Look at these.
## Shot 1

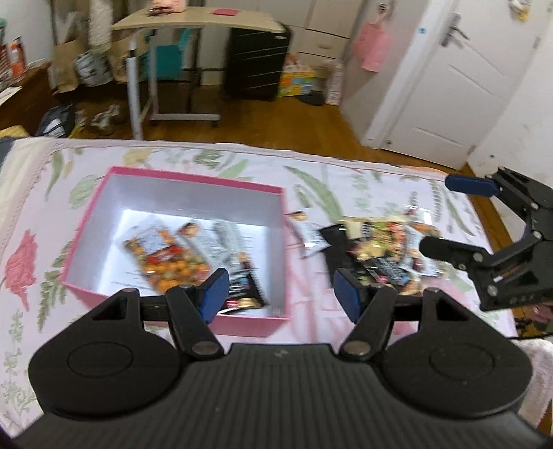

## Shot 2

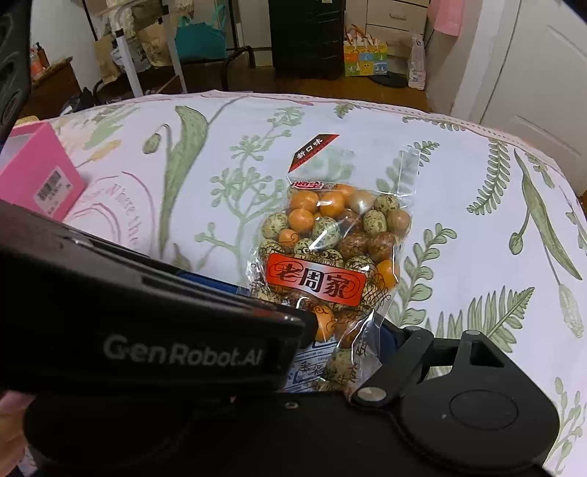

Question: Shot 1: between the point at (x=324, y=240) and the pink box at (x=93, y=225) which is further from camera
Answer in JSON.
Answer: {"estimate": "point at (x=324, y=240)"}

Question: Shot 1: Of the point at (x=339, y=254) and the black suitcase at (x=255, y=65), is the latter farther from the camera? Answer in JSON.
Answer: {"estimate": true}

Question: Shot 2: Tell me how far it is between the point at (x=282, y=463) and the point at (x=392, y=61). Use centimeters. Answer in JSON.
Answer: {"estimate_cm": 176.7}

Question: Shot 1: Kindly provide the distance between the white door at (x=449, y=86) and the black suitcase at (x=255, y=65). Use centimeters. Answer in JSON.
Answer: {"estimate_cm": 118.9}

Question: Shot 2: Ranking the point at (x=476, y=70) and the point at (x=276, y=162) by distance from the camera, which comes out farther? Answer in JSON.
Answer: {"estimate": "point at (x=476, y=70)"}

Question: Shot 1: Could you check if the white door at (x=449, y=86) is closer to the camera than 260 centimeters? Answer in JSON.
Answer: {"estimate": true}

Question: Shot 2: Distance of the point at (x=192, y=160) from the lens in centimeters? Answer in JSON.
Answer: {"estimate_cm": 26.6}

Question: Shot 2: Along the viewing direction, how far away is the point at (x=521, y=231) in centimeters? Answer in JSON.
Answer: {"estimate_cm": 19.8}

